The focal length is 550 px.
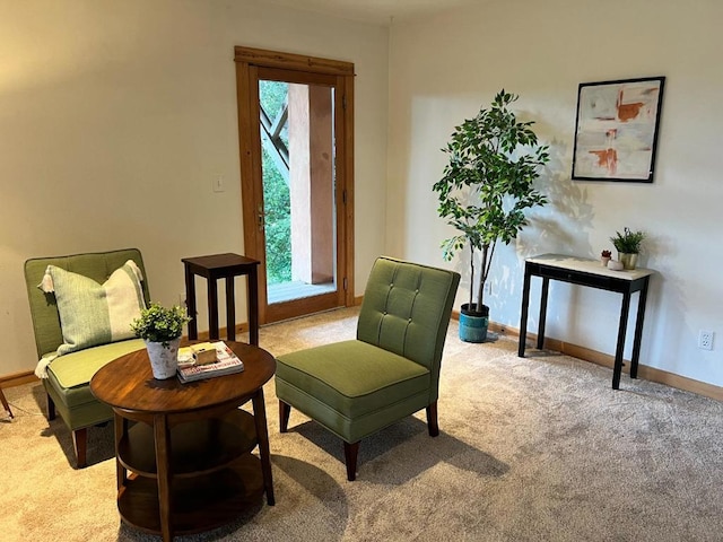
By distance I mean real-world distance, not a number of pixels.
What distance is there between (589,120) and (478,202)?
1065 millimetres

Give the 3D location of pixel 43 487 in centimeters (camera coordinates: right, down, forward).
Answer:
(-137, 93, 237)

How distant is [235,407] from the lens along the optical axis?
79.8 inches

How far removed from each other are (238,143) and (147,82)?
0.76 metres

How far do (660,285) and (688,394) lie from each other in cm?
68

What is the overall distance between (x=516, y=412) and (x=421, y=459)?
77 cm

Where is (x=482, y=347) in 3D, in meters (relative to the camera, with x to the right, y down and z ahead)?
(0.91, 0.57, 4.11)

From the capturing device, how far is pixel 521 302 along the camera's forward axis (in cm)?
416

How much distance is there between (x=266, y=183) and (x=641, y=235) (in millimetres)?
2727

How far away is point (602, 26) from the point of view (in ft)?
11.5

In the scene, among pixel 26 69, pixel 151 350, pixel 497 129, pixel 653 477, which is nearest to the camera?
pixel 151 350

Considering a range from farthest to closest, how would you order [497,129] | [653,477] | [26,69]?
[497,129], [26,69], [653,477]

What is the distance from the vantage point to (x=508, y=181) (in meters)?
3.71

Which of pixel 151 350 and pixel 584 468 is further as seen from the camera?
pixel 584 468

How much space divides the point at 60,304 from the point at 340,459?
164 cm

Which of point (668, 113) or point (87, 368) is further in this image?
point (668, 113)

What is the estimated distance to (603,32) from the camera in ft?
11.5

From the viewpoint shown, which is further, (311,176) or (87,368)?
(311,176)

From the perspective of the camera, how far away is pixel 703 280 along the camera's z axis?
3266 mm

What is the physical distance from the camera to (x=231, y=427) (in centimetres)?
231

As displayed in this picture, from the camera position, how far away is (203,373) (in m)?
2.13

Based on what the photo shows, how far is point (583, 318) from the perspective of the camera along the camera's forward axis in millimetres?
3861

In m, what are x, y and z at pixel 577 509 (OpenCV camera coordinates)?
(0.89, 0.98, 2.24)
